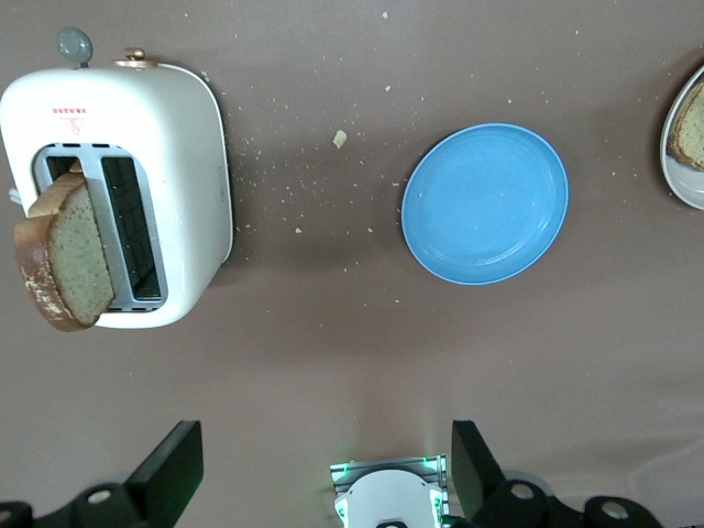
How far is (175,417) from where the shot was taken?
25.78 inches

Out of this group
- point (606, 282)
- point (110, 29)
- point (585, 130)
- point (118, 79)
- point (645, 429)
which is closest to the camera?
point (118, 79)

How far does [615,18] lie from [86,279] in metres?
0.562

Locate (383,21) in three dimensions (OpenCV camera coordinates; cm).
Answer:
(2.8, -25.3, 43.3)

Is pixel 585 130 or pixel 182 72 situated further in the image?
pixel 585 130

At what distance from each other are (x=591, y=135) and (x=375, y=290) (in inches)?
12.50

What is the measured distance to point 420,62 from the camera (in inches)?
17.73

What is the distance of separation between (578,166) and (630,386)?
378 millimetres

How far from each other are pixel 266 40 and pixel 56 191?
0.252 m

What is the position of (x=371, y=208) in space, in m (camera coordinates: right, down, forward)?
(0.019, -0.073, 0.519)

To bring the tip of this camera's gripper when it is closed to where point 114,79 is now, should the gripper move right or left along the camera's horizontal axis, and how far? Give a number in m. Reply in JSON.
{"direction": "left", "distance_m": 0.168}

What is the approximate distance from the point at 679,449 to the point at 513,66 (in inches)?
27.57

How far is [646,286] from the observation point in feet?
1.904

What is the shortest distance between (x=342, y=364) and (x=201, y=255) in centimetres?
29.5

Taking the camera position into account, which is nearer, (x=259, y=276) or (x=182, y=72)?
(x=182, y=72)

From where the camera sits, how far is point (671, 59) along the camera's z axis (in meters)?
0.457

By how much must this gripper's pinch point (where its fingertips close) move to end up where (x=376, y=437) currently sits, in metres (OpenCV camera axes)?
(0.044, 0.210, 0.522)

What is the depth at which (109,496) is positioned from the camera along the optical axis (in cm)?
10.3

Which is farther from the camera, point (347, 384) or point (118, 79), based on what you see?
point (347, 384)

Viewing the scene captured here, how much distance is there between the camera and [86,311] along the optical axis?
33.2cm

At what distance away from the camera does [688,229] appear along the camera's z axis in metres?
0.545

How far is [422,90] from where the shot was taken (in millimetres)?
463

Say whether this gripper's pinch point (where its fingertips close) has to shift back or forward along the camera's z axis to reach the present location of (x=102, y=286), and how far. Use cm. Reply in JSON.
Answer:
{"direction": "forward", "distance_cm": 19.7}

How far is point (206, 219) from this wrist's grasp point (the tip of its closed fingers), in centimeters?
29.7

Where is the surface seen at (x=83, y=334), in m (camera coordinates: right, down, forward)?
(-0.377, 0.092, 0.585)

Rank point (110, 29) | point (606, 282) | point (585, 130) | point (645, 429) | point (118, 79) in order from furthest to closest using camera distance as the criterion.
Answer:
1. point (645, 429)
2. point (606, 282)
3. point (585, 130)
4. point (110, 29)
5. point (118, 79)

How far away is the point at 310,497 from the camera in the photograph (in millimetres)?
746
